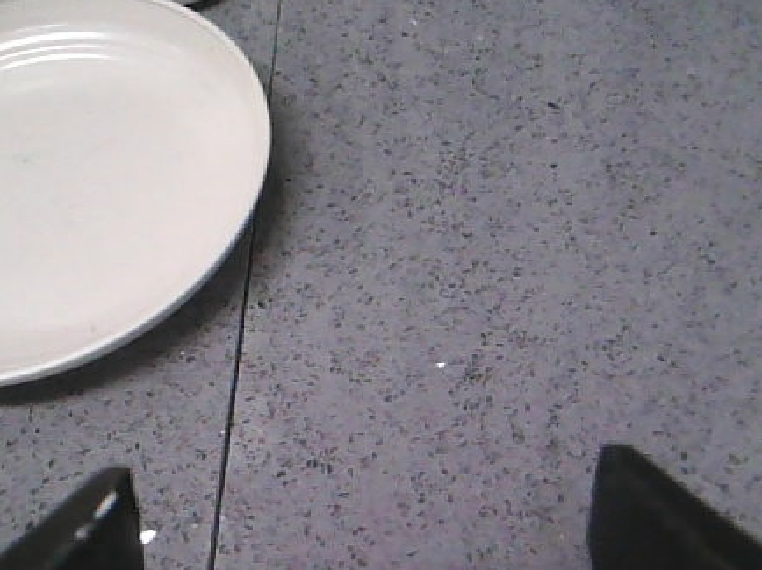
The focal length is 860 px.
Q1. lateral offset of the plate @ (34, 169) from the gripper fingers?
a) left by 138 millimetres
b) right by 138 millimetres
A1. a)

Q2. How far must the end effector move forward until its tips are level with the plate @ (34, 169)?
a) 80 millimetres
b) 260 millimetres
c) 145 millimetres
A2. b)

